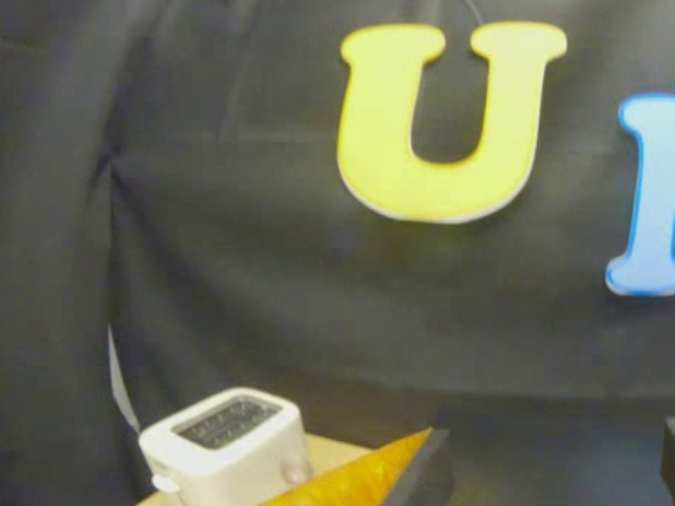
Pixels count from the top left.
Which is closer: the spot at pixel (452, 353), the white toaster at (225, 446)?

It's the white toaster at (225, 446).

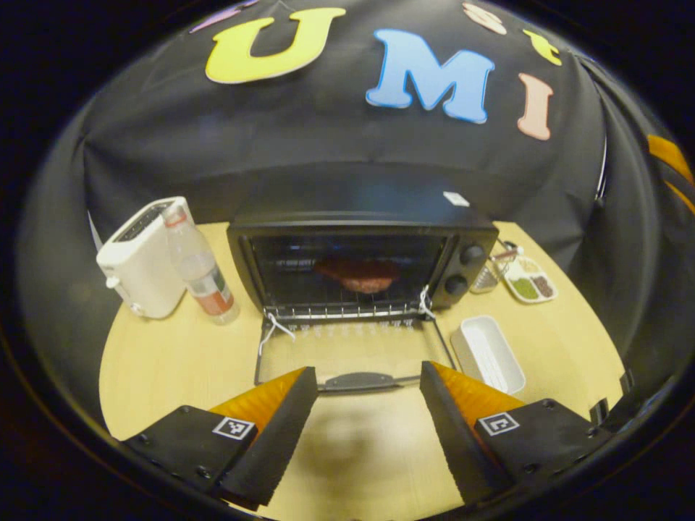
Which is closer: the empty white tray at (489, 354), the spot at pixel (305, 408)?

It's the spot at pixel (305, 408).

